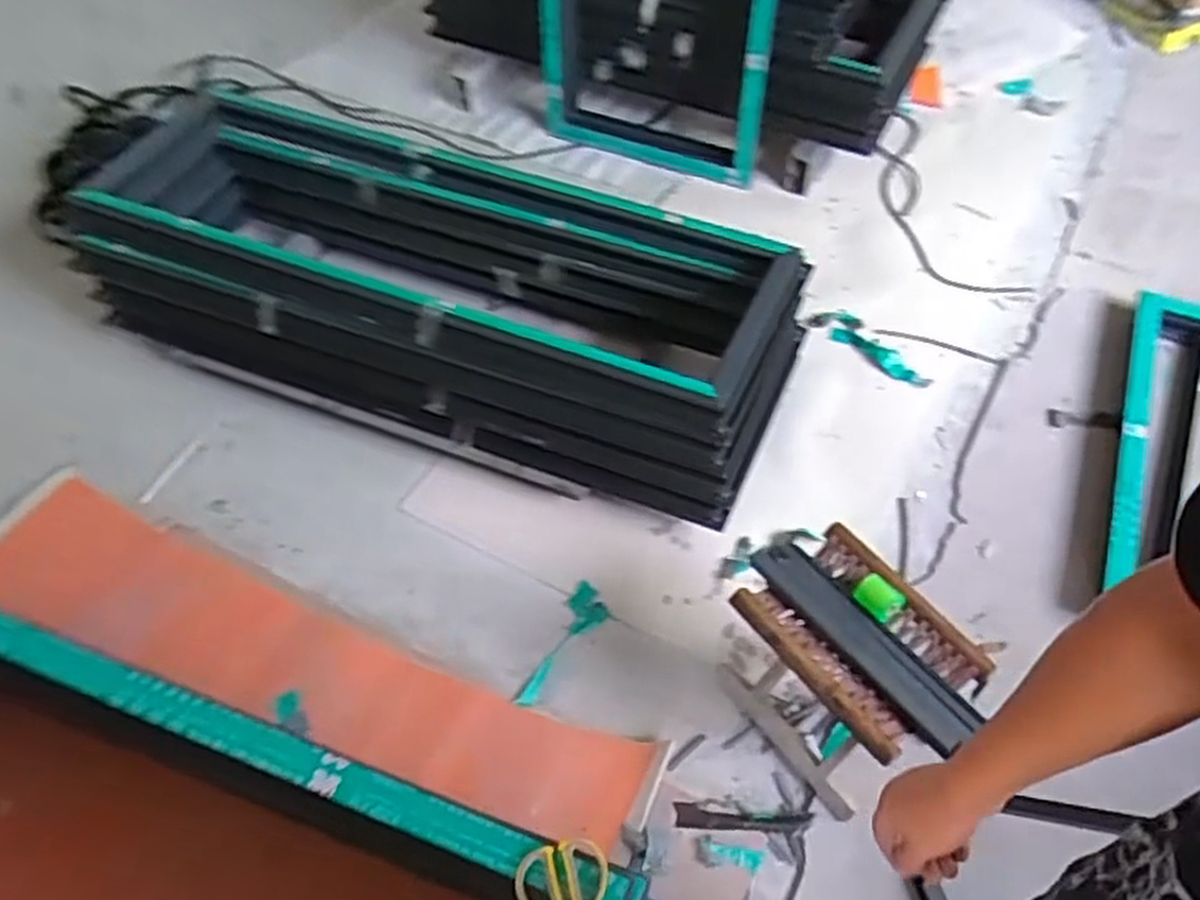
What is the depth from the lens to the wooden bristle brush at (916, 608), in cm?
125.8
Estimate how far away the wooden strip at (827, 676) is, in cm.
120.9
